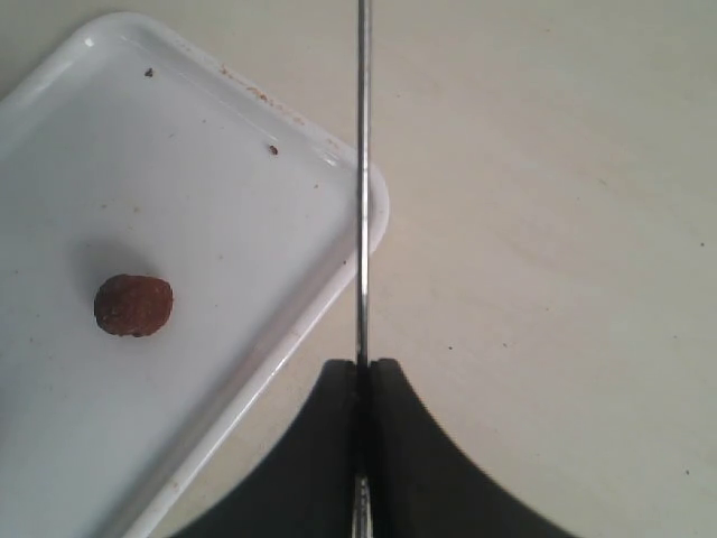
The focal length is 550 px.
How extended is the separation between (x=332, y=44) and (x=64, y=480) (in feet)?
0.72

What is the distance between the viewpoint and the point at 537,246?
0.736 feet

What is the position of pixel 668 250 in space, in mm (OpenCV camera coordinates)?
(122, 1, 218)

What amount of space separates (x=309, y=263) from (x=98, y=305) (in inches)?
3.27

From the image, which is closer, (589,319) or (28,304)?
(589,319)

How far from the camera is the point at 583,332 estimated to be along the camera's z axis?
21.1 centimetres

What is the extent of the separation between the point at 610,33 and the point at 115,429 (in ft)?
0.90

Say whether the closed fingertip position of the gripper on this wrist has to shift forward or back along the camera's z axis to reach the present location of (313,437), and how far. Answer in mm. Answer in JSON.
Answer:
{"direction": "back", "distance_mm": 36}

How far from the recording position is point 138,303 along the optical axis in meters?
0.21

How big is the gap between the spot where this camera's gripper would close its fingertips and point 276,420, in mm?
104

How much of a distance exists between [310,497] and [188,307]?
0.17 m

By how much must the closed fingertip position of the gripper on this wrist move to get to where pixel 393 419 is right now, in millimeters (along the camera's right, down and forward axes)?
(4, -6, -31)

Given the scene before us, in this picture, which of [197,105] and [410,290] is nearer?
[410,290]

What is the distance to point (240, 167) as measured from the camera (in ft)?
0.82

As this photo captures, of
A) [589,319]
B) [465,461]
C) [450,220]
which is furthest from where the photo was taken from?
[450,220]

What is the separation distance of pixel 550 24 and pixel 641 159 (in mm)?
79

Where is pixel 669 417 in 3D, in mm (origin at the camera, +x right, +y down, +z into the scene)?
(111, 60, 198)

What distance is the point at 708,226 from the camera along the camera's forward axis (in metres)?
0.22

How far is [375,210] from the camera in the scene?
0.744ft

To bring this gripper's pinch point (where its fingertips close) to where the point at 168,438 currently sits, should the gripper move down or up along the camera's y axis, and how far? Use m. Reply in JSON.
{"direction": "down", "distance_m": 0.040}

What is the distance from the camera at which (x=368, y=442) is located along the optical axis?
103 mm

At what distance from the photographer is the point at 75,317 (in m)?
0.23

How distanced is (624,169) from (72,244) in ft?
0.79

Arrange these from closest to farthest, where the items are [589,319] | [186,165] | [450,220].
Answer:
[589,319] → [450,220] → [186,165]

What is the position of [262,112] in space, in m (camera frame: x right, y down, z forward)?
(-0.043, -0.062, 0.254)

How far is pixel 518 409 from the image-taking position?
8.04 inches
